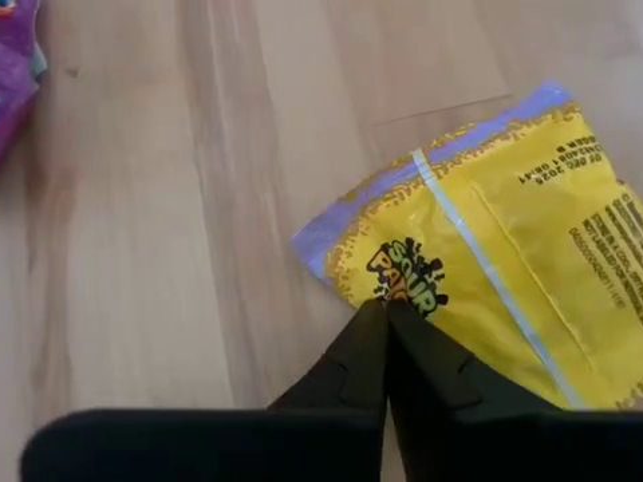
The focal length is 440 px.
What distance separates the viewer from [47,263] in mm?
104

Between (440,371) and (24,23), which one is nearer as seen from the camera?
(440,371)

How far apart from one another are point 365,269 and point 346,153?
3.0 cm

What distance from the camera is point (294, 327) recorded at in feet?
0.319

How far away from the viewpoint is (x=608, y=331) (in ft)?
0.280

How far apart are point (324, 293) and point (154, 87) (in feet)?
0.223

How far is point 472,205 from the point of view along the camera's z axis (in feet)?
0.298

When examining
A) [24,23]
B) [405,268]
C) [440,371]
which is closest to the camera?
[440,371]

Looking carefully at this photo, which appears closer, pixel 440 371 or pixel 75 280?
pixel 440 371

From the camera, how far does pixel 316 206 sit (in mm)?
103

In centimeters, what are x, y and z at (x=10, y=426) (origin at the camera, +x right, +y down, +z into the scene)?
(-6.6, 3.9, 9.6)

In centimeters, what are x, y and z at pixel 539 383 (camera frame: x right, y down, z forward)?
(4.5, 2.9, 8.5)

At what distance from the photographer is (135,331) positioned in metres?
0.099

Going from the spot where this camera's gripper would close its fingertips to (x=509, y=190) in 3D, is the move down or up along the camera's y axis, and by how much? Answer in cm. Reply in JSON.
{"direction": "up", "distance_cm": 3.1}

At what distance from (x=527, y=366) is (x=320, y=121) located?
0.073 meters

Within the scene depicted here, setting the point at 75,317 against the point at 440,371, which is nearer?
the point at 440,371

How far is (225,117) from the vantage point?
11.0cm

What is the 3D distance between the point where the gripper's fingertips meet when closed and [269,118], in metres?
0.059

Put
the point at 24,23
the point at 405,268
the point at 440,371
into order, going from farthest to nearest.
the point at 24,23 → the point at 405,268 → the point at 440,371

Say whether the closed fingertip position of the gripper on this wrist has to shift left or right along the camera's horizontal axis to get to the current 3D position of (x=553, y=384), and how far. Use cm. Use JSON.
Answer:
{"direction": "right", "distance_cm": 3.0}

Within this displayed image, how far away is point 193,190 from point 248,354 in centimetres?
4.0

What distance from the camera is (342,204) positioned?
9.9 centimetres

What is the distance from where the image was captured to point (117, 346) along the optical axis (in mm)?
98

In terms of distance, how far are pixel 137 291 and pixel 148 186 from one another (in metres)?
0.025

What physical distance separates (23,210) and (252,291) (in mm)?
59

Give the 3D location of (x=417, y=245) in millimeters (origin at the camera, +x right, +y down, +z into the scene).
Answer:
(21, 1, 92)

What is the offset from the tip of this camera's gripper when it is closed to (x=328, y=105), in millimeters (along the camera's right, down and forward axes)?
(-16, -54, 1)
